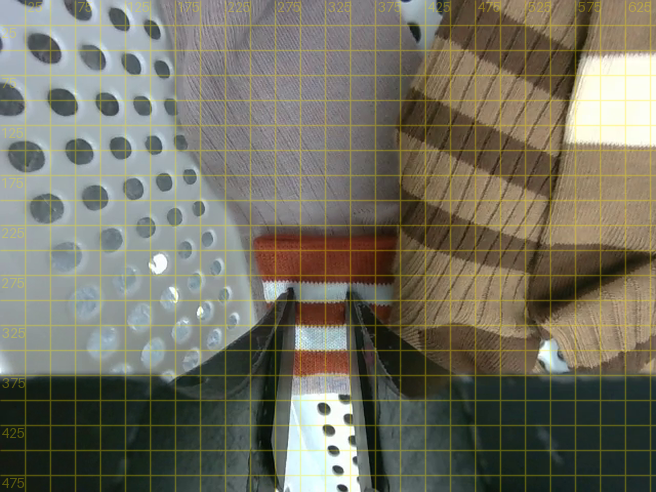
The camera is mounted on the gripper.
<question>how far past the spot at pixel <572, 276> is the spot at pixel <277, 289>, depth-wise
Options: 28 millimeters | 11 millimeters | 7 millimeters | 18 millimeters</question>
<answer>28 millimeters</answer>
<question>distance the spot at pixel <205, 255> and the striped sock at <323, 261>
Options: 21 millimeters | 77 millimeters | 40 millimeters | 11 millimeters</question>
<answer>40 millimeters</answer>
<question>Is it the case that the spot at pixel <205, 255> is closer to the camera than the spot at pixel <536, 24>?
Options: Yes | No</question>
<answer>No</answer>
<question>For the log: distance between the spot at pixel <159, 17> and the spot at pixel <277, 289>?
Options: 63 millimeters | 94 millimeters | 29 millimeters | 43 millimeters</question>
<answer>94 millimeters</answer>
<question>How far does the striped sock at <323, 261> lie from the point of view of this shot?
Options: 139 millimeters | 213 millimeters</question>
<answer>139 millimeters</answer>
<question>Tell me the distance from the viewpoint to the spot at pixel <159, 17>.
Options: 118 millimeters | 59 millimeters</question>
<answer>118 millimeters</answer>
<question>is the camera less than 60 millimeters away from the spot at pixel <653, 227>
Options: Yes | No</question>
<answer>No</answer>
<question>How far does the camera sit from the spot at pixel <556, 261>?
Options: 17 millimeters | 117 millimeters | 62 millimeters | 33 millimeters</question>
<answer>117 millimeters</answer>
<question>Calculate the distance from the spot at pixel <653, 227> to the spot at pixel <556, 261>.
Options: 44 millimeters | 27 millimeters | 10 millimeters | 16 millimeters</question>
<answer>27 millimeters</answer>
